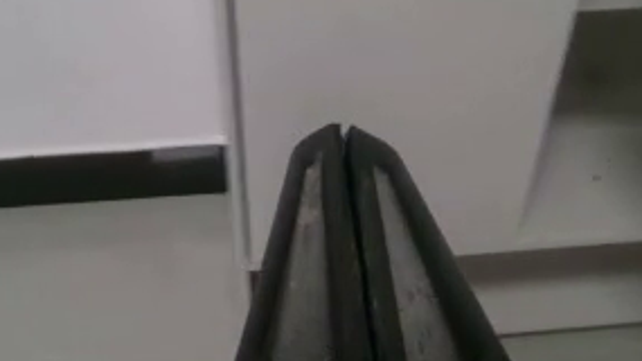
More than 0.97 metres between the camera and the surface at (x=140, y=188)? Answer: Nope.
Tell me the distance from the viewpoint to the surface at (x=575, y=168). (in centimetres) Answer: 66.7 centimetres.
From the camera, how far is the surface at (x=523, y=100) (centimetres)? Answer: 49.9 centimetres.
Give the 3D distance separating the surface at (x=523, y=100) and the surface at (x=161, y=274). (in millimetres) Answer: 381 millimetres.
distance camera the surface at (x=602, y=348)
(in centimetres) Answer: 68.4 centimetres.
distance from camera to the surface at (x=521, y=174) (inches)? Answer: 21.5 inches.
